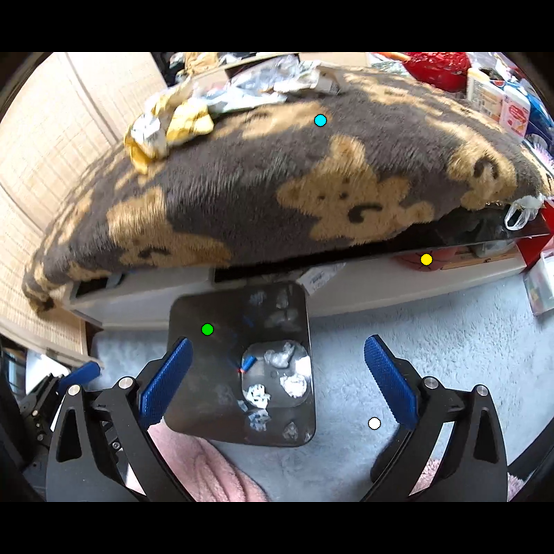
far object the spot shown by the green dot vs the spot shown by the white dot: the spot shown by the white dot
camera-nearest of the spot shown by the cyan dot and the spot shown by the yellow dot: the spot shown by the cyan dot
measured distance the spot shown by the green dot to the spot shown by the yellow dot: 38.2 cm
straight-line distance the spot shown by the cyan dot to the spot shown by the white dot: 49.6 cm
